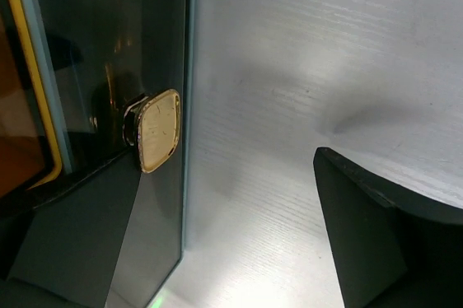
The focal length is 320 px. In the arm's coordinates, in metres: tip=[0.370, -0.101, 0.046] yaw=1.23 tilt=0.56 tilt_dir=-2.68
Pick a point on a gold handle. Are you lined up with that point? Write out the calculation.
Gold handle: pixel (158, 129)
Where the gripper would land: (250, 124)
Error right in the image ≈ -0.025 m
Error up in the image ≈ 0.014 m
Image right, in the arm's axes = (cos(yaw), sin(yaw)) = (cos(1.23), sin(1.23)) = (0.334, 0.942)
Image up, in the arm's axes = (-sin(yaw), cos(yaw)) = (-0.942, 0.334)
Move = error right × image right + error up × image up = -0.025 × (0.334, 0.942) + 0.014 × (-0.942, 0.334) = (-0.022, -0.019) m
Target = tip + move = (0.370, -0.101) + (-0.022, -0.019) = (0.348, -0.120) m
Distance to move = √((-0.022)² + (-0.019)²) = 0.029 m
Lined up (within 0.02 m)? 0.029 ≥ 0.02, so no
